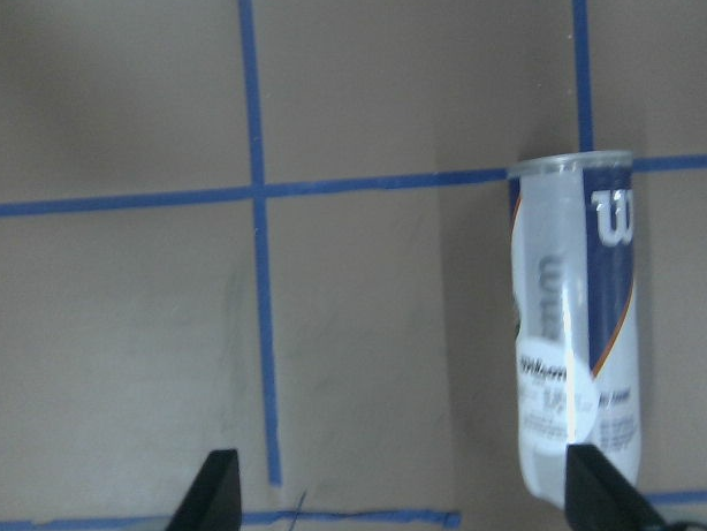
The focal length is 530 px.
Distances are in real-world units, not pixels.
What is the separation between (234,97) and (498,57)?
191 millimetres

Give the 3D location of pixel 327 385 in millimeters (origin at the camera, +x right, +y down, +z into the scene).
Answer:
(-19, 89, 396)

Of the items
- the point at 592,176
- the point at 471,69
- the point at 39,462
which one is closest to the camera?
the point at 592,176

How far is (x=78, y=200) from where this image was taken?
396 mm

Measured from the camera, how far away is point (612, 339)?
31.9cm

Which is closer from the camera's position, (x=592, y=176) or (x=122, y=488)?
(x=592, y=176)

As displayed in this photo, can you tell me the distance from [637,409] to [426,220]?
183 millimetres

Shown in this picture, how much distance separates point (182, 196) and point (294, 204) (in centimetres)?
8.2

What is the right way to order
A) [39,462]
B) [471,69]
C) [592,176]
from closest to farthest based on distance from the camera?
[592,176] < [471,69] < [39,462]

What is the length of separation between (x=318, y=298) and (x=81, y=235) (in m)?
0.182

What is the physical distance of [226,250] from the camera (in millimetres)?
394

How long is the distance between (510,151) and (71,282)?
0.336 meters

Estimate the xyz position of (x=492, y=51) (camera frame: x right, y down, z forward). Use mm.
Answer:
(99, -153, 380)

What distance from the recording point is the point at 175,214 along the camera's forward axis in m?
0.394

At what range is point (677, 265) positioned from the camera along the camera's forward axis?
38.3 cm

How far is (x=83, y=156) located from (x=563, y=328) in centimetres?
35.4

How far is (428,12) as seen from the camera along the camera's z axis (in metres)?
0.380

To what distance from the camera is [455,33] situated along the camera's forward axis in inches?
14.97

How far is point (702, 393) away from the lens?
0.386 m

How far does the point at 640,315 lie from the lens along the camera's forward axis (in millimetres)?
386

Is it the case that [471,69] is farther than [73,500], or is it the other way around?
[73,500]

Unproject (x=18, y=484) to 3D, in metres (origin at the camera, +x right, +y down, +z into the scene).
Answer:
(-0.256, 0.167, 0.408)
